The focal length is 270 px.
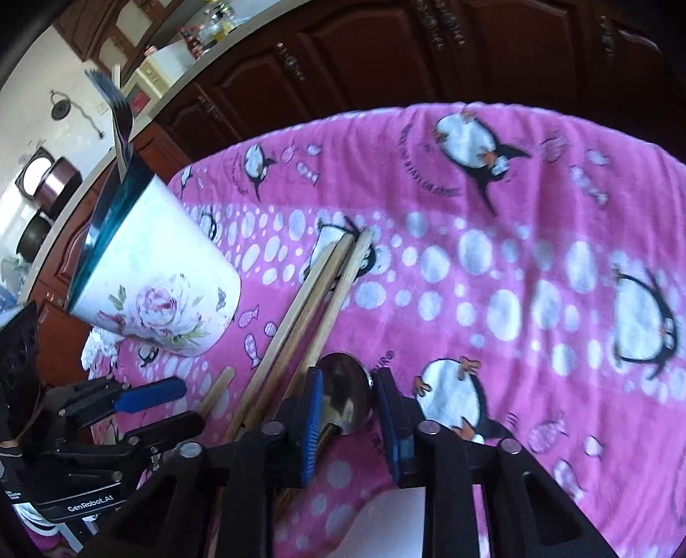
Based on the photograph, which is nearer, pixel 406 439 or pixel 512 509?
pixel 512 509

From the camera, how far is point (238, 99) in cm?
74.3

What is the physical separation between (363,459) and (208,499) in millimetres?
74

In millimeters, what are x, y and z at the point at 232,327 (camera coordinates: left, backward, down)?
(81, -186, 35)

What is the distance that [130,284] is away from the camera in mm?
120

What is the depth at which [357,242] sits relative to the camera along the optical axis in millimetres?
172

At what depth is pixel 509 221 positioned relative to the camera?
4.71 inches

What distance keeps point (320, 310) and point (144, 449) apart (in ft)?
0.446

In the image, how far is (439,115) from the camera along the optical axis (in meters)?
0.135

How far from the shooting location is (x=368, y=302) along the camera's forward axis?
14.8 cm

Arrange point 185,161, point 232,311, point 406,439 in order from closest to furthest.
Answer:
1. point 406,439
2. point 232,311
3. point 185,161

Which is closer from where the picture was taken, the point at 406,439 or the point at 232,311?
the point at 406,439

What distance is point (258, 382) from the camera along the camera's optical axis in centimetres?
14.5

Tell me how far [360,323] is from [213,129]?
3.660 ft

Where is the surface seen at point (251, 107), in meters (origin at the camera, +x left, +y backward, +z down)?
(0.311, -0.769, -0.605)

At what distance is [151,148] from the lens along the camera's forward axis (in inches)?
35.36

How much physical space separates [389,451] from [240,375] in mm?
120

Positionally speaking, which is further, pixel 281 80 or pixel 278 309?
pixel 281 80

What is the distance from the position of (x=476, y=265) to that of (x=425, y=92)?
2.218ft

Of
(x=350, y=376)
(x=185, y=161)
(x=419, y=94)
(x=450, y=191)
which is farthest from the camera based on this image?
(x=185, y=161)

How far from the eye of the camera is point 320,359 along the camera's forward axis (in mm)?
141

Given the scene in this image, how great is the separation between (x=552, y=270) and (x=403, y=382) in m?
0.093

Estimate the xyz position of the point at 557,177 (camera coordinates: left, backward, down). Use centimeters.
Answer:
(-10.8, -10.0, -5.6)
